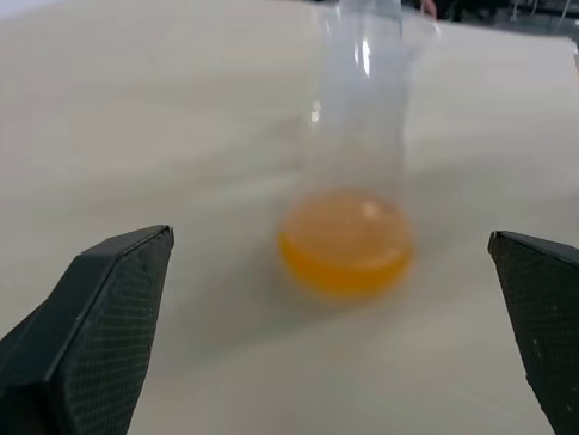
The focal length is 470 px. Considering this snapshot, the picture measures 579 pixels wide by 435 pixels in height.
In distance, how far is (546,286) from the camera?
0.262 feet

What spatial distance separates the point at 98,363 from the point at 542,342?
72 millimetres

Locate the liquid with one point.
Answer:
[346,256]

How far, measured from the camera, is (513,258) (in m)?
0.092

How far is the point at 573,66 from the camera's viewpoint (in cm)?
59.0

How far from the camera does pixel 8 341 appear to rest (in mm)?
62

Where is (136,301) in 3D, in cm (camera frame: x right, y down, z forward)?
(-2.6, 1.4, 8.0)

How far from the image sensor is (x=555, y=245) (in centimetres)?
8.3

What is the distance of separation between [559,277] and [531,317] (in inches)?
0.48

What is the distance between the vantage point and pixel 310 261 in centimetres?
25.4

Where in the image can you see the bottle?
[368,104]

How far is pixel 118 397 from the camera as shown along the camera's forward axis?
0.072 meters

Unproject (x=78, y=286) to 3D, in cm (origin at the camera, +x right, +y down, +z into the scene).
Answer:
(-3.1, 1.0, 6.8)

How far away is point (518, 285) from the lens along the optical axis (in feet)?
0.298
